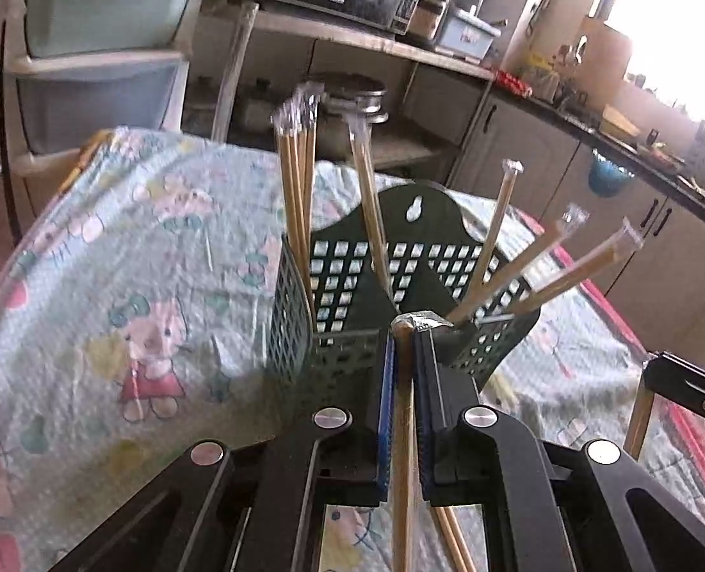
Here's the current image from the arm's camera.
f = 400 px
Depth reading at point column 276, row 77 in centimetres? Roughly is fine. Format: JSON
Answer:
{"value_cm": 107}
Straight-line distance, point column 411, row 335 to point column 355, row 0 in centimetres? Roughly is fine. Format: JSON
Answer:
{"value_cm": 84}
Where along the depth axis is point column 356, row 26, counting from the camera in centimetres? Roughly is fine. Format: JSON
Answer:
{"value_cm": 75}
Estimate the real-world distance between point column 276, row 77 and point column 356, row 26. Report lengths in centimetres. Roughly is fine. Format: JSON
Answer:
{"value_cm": 41}
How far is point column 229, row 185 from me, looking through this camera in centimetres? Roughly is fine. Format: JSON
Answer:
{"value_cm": 49}
